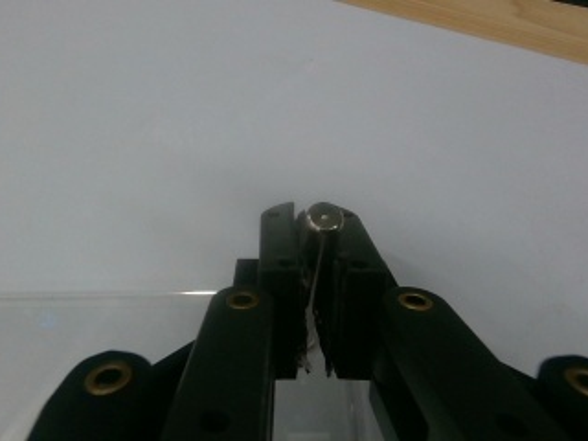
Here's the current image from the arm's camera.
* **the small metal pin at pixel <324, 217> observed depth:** 93 mm
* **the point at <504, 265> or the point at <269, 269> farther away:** The point at <504, 265>
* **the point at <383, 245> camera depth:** 144 mm
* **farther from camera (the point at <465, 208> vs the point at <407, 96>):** The point at <407, 96>
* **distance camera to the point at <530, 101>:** 185 mm
